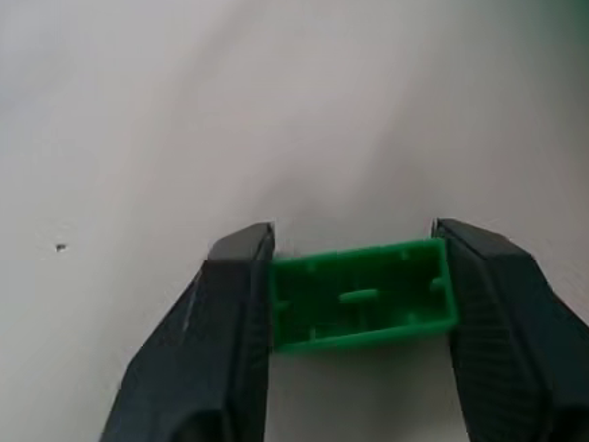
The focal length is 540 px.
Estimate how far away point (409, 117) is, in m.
0.115
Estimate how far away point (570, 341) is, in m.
0.063
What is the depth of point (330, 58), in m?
0.123
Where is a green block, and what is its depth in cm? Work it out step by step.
Pixel: (374, 295)
Opposite edges: (354, 250), (367, 344)
Apparent size = sqrt((367 - 354)^2 + (344 - 250)^2) = 95 px
Physical size ≈ 1.5 cm
Distance = focal length * physical size / apparent size = 540 * 1.5 / 95 = 8.5 cm
